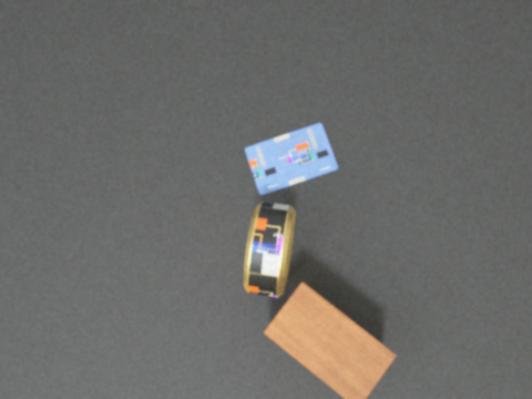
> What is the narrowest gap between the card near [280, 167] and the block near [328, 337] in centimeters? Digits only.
10
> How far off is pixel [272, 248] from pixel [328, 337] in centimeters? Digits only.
9
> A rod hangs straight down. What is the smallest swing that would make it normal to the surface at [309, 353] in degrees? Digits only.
0
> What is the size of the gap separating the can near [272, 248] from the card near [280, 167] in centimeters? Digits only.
3
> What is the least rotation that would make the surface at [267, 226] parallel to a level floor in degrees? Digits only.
21
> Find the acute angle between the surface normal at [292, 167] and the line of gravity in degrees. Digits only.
0
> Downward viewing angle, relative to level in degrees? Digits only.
78
